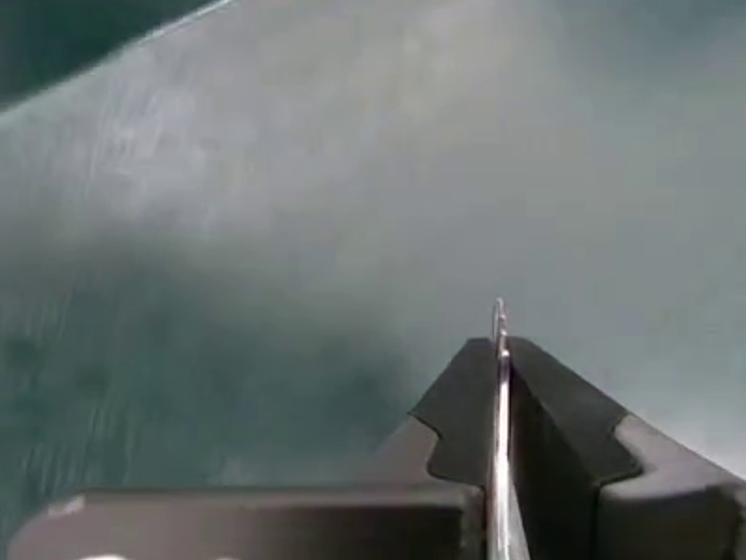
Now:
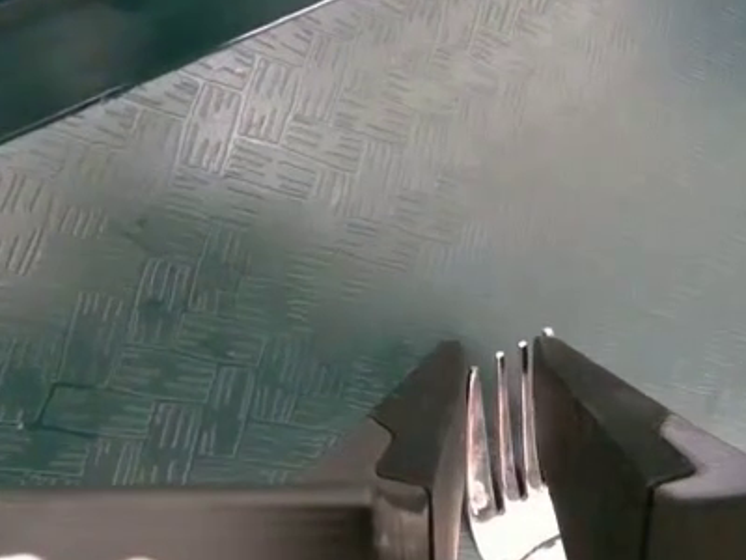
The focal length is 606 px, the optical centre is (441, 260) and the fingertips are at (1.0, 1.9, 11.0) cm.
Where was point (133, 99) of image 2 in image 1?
[15, 119]
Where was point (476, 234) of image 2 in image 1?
[390, 241]
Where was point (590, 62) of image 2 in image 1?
[476, 61]
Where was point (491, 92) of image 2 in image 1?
[388, 95]
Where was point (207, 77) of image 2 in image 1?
[98, 91]
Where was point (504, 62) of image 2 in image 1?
[395, 64]
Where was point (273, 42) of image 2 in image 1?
[168, 48]
